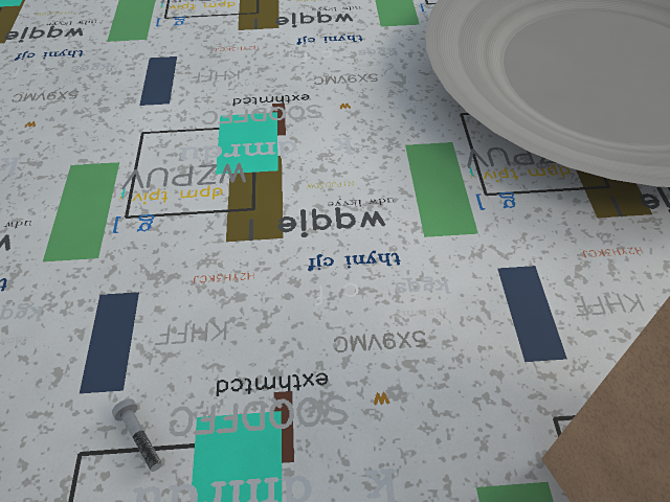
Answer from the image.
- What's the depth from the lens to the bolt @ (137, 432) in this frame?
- 0.182 metres.
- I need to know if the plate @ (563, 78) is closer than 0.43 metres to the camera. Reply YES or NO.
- YES.
